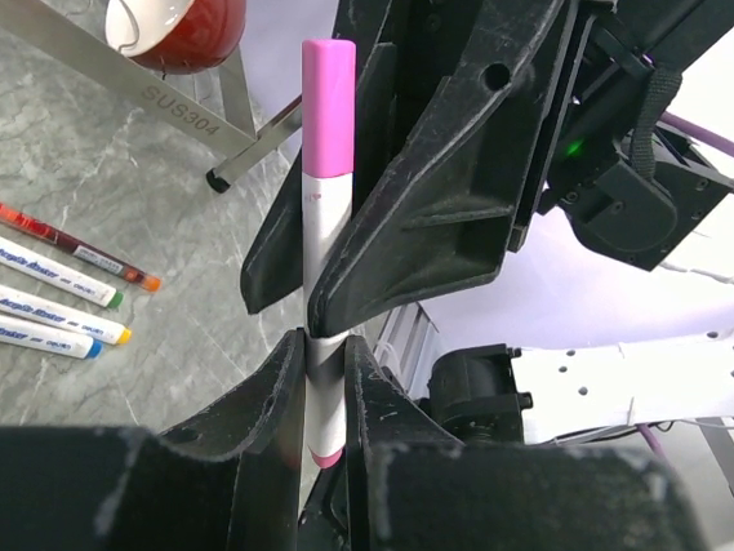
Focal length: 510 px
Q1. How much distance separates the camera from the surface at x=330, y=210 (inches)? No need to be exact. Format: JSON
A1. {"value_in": 5}

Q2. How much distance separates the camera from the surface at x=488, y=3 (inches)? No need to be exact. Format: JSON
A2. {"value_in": 5}

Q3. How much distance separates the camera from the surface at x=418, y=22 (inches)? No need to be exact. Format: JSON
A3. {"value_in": 6}

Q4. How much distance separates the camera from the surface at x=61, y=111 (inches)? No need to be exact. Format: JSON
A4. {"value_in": 14}

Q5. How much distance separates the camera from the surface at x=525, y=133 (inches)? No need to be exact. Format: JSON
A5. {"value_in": 6}

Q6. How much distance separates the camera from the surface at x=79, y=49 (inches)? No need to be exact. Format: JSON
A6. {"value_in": 12}

